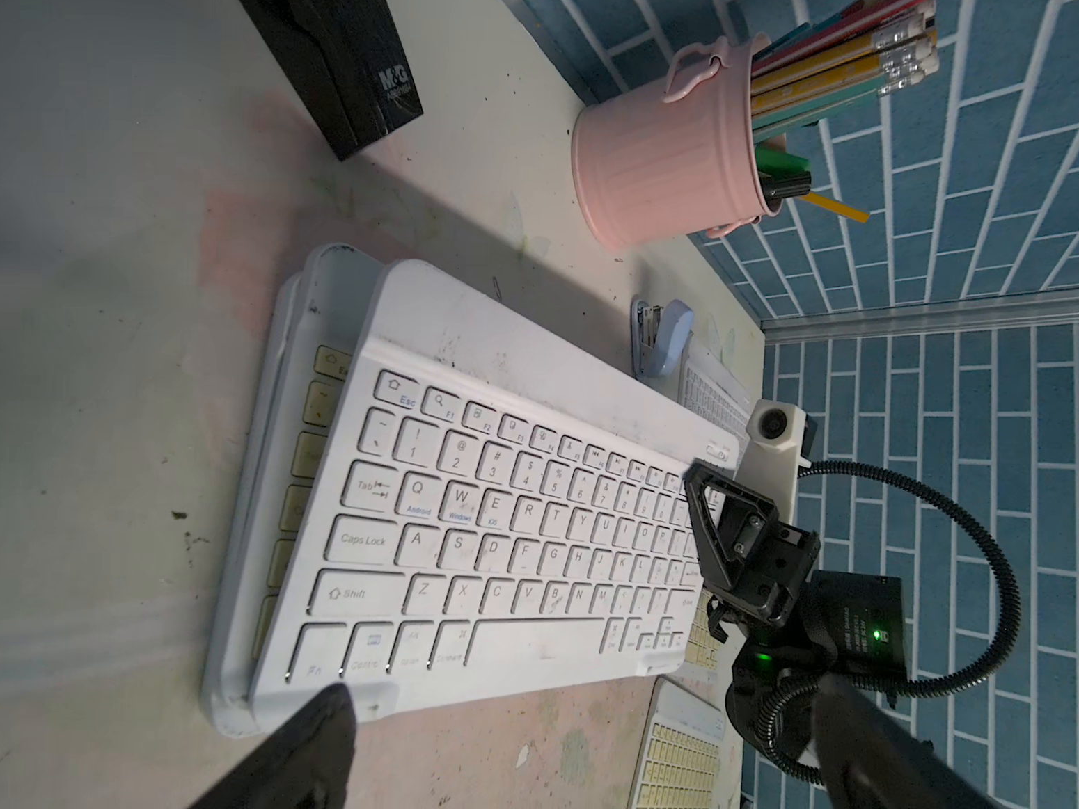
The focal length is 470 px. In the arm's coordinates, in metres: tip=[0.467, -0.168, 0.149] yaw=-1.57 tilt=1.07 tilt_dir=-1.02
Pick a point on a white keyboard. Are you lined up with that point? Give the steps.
White keyboard: pixel (462, 555)
Spot straight below the gripper: (325, 590)
Offset right in the image ~ 0.045 m
Offset up in the image ~ 0.002 m
Image right, in the arm's axes = (cos(yaw), sin(yaw)) = (cos(-1.57), sin(-1.57)) = (0.001, -1.000)
Image up, in the arm's axes = (-sin(yaw), cos(yaw)) = (1.000, 0.001)
Move = offset right * image right + offset up * image up = 0.045 * (0.001, -1.000) + 0.002 * (1.000, 0.001) = (0.002, -0.045) m
Target = tip + move = (0.467, -0.168) + (0.002, -0.045) = (0.469, -0.213) m
Distance to move = sqrt(0.002**2 + (-0.045)**2) = 0.045 m
Lined up (within 0.02 m)? 0.045 >= 0.02, so no
